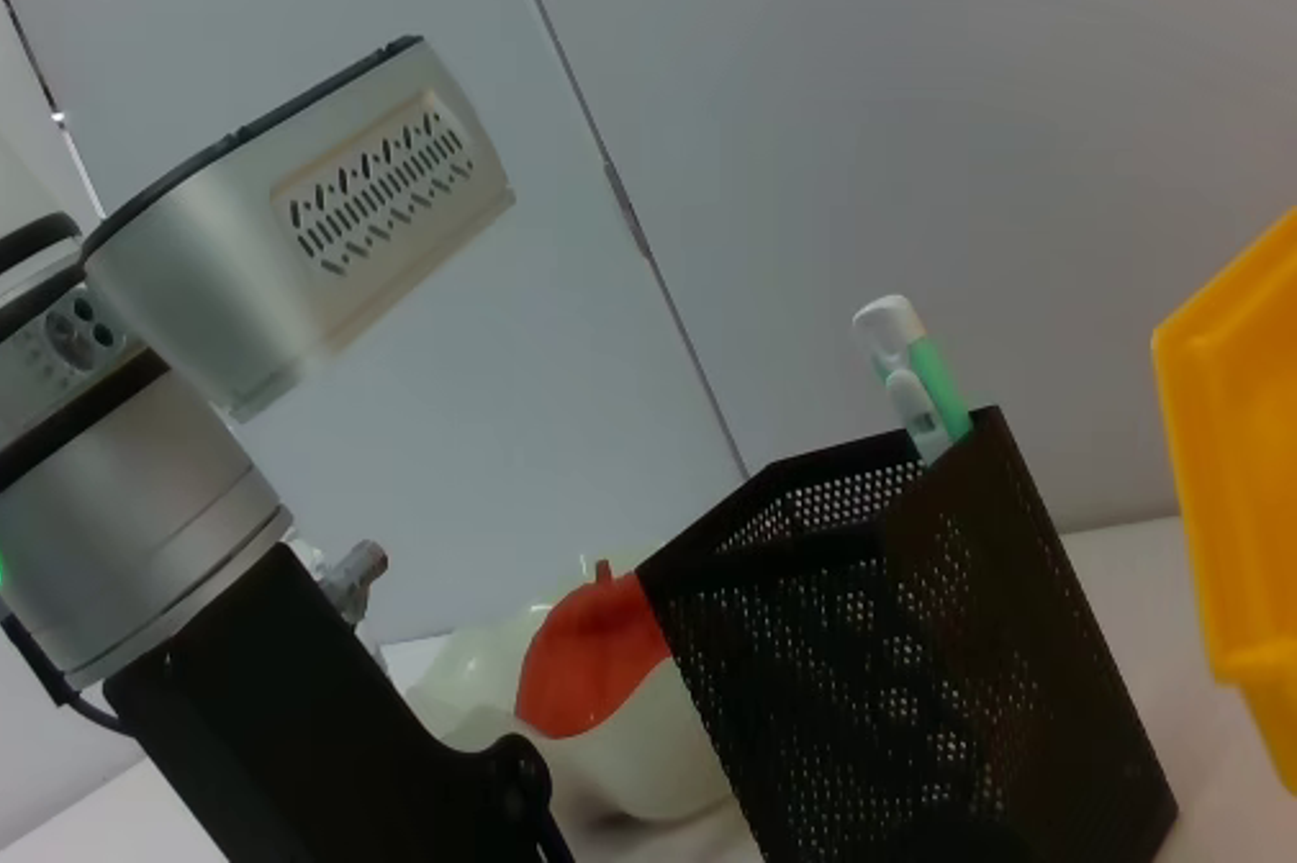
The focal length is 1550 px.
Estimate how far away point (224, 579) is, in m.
0.365
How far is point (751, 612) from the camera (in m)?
0.369
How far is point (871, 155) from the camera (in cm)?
64.6
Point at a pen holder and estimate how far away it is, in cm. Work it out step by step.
Position in the image: (889, 661)
Opposite edges: (724, 767), (1090, 606)
Span in pixels = sqrt((1090 - 724)^2 + (767 - 606)^2) = 400 px
Physical span ≈ 9.8 cm
Distance = focal length * physical span / span in pixels = 1550 * 9.8 / 400 = 38.0 cm
